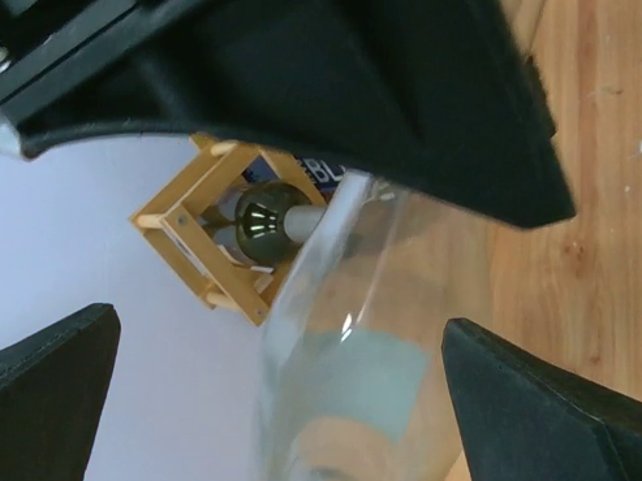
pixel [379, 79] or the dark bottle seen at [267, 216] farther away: the dark bottle seen at [267, 216]
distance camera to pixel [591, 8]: 40.5 centimeters
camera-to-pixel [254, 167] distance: 49.8 centimeters
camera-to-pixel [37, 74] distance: 10.9 centimeters
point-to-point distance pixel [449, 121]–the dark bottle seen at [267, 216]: 34.1 centimeters
